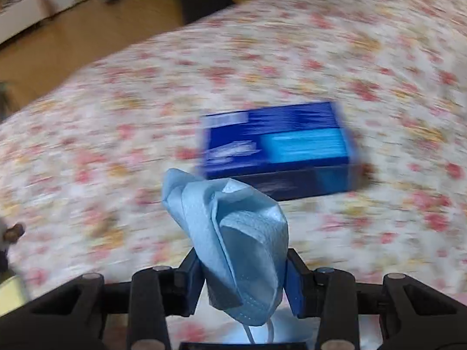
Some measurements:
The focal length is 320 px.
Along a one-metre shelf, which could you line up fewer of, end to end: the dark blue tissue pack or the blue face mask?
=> the dark blue tissue pack
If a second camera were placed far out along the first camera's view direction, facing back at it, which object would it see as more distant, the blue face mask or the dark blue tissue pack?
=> the blue face mask
